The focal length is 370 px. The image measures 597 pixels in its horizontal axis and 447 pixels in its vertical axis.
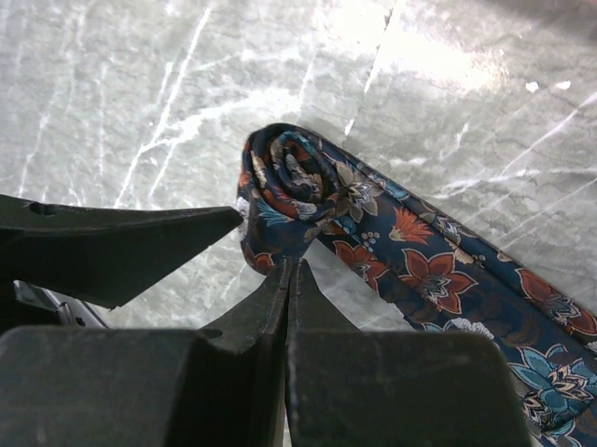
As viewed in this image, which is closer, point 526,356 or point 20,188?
point 526,356

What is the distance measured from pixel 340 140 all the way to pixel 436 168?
5.4cm

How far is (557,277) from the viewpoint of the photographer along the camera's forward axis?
6.32 inches

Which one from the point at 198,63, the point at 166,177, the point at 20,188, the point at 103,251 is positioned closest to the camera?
the point at 103,251

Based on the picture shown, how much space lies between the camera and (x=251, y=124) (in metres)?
0.23

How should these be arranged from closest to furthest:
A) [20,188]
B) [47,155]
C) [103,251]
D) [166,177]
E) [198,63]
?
[103,251] → [198,63] → [166,177] → [47,155] → [20,188]

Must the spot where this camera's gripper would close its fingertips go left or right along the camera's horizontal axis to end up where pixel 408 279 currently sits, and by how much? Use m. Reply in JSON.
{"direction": "right", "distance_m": 0.057}

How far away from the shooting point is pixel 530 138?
15.5 cm

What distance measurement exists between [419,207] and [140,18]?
24.2cm

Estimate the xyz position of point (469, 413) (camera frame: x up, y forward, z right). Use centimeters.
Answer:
(-1.5, 2.9, 1.3)

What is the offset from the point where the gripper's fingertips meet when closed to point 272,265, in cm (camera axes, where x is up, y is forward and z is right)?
(-0.4, 3.6, -1.1)

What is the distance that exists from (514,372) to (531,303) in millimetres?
32

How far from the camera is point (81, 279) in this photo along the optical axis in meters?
0.15

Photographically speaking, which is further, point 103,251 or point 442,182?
point 442,182

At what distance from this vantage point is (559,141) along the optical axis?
15.0cm

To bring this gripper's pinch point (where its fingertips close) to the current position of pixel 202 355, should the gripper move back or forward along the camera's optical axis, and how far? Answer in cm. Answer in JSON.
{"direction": "back", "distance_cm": 11.1}

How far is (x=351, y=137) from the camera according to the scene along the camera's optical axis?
19.8 centimetres

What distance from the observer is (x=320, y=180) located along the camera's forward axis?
0.19m

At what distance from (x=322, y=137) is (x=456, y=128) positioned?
0.232 ft

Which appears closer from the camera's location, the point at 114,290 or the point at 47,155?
the point at 114,290

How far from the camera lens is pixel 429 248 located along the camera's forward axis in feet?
0.58

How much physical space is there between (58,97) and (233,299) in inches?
10.48

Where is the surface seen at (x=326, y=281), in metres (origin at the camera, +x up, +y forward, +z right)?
(-0.038, 0.229, 0.013)

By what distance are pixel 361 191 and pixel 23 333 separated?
0.17 m

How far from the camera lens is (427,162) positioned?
0.591ft

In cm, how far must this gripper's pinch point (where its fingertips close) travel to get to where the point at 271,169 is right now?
5.1

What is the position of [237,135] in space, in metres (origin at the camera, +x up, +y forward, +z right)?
(0.056, 0.241, -0.045)
